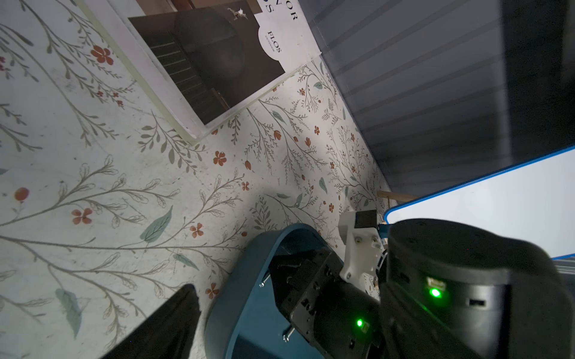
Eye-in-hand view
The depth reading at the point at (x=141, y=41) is 15.5 cm.
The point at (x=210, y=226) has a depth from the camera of 21.8 cm.
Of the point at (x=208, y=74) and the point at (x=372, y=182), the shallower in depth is the point at (x=208, y=74).
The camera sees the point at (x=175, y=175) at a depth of 20.0 cm.
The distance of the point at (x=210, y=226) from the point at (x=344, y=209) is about 28.5 cm.
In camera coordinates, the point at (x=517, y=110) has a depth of 39.1 cm.
